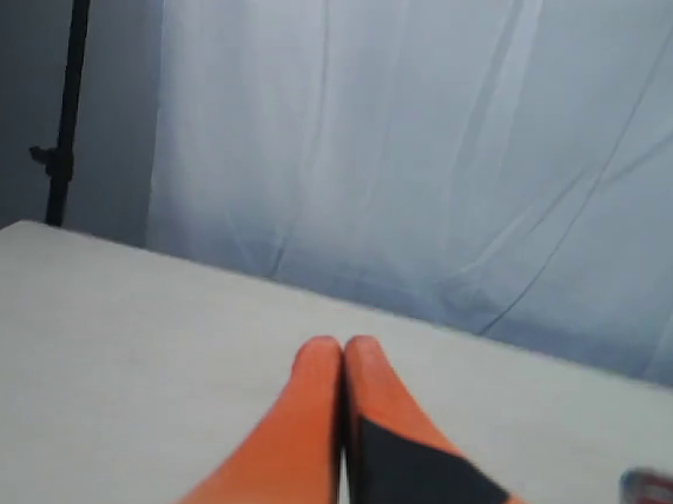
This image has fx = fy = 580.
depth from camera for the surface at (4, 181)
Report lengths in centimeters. 85.3 cm or so.
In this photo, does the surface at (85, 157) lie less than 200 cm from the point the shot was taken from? Yes
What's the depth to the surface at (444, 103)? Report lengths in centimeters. Roughly 68.1 cm from the viewpoint.
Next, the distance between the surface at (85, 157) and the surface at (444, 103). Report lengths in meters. roughly 0.471 m
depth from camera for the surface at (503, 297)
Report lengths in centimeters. 76.0 cm from the camera.
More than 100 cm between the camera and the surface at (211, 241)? No
